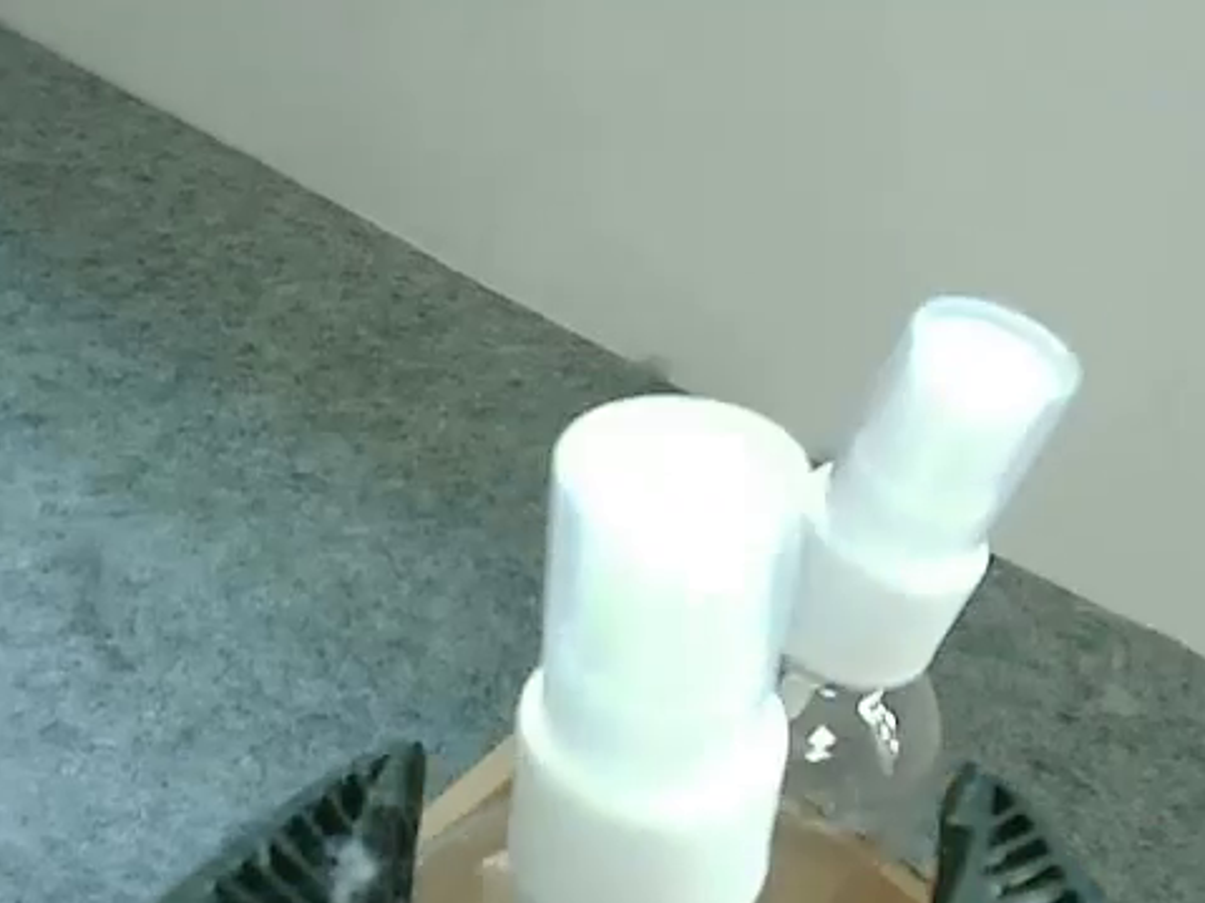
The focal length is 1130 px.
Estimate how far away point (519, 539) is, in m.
0.30
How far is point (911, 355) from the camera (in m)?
0.12
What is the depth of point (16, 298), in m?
0.33
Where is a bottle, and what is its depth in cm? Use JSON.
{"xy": [974, 388], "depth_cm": 11.3}
